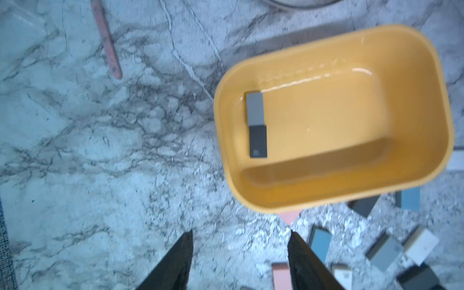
1. In the end effector's frame, what displacement reaches the grey eraser at pixel [255, 103]?
2.6 cm right, then 3.7 cm up, then 17.1 cm forward
2. In the end effector's frame, what displacement reaches the white eraser at pixel [419, 245]?
25.0 cm right, then 12.3 cm down, then 7.9 cm forward
3. In the end effector's frame, what displacement reaches the black eraser at pixel [258, 133]?
3.1 cm right, then 0.1 cm up, then 15.2 cm forward
4. How deep is the blue eraser at pixel [408, 196] relative to the fingertips, in the gripper's pointing direction?
10.7 cm
5. Relative to the gripper, how far over to the left or right is the blue eraser at pixel [408, 196]?
23.5 cm right
